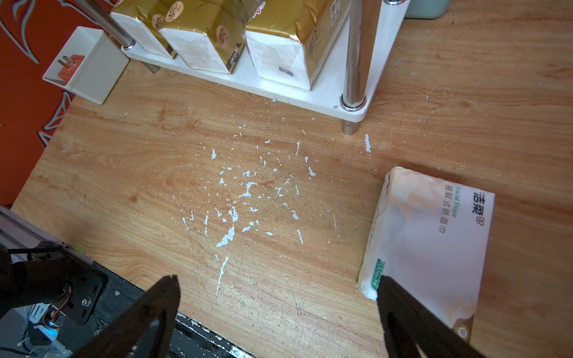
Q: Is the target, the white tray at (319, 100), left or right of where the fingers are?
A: Right!
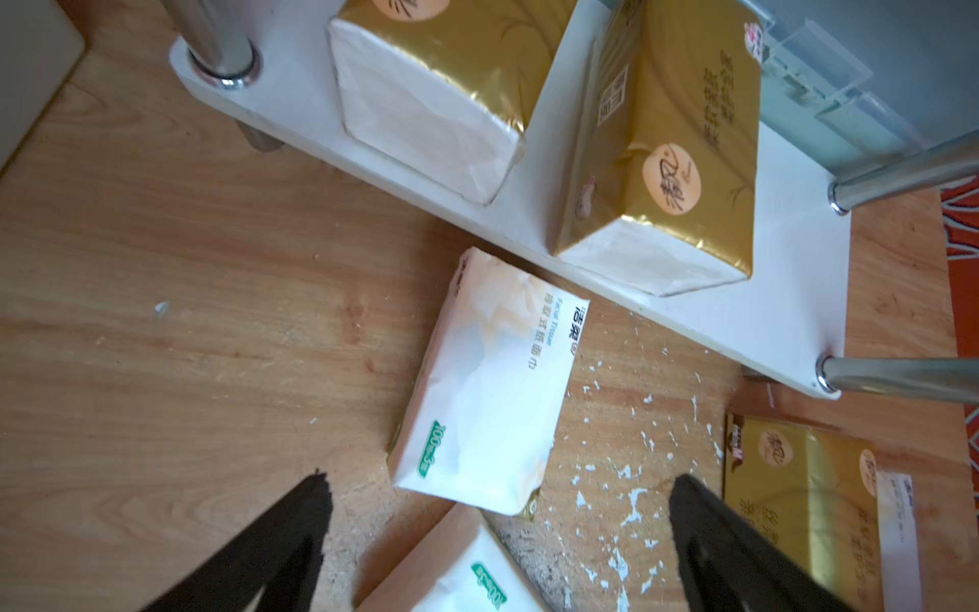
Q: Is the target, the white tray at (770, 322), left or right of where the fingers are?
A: Right!
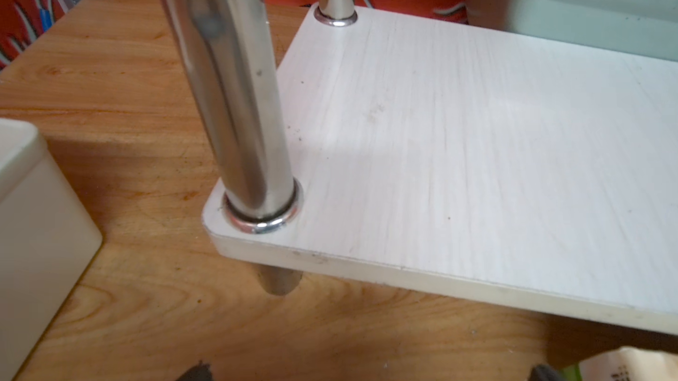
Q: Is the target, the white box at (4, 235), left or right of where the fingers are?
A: Left!
